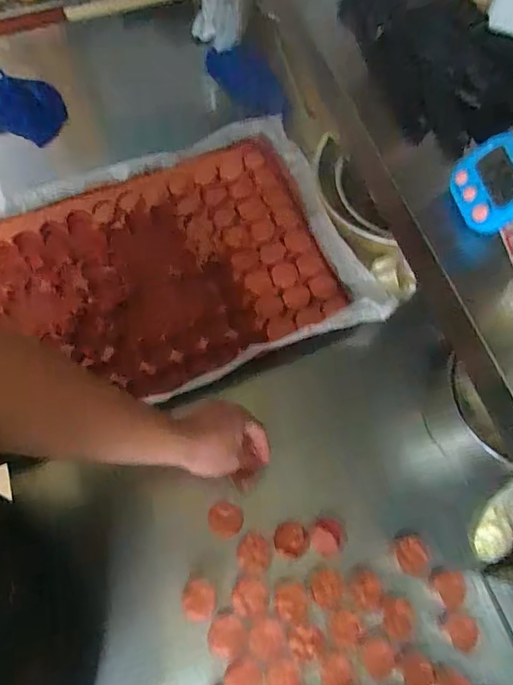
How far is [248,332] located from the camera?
0.68 meters

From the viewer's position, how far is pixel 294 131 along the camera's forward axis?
30.80 inches

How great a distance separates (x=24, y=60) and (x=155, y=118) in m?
0.32

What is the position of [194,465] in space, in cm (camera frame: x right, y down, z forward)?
(-6.8, 13.4, 50.9)

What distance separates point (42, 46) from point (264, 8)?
0.51 metres

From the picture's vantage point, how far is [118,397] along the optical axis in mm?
438

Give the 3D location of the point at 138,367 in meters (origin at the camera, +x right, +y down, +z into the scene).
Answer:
(-0.173, 0.037, 0.681)

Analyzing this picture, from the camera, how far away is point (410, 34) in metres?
0.51

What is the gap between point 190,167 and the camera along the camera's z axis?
777 mm

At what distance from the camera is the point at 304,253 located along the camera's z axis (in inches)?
28.99

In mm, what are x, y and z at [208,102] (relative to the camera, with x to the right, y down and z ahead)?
(-125, -609, 1202)

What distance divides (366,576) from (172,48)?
1117mm

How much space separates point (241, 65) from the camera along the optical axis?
876 millimetres

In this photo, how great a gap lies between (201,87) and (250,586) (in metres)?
1.10

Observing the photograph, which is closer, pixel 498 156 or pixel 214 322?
pixel 498 156

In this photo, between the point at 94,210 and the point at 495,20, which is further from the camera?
the point at 94,210

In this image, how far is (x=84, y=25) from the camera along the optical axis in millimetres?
992

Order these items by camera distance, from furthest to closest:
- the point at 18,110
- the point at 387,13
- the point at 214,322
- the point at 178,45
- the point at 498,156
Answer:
the point at 178,45 → the point at 18,110 → the point at 214,322 → the point at 387,13 → the point at 498,156

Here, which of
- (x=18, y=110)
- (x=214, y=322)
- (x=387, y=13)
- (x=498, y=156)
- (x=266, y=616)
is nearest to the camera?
(x=498, y=156)

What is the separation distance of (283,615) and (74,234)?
2.074 ft

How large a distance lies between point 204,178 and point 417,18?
383 millimetres

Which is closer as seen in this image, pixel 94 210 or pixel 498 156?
pixel 498 156

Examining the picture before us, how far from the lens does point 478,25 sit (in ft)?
1.57
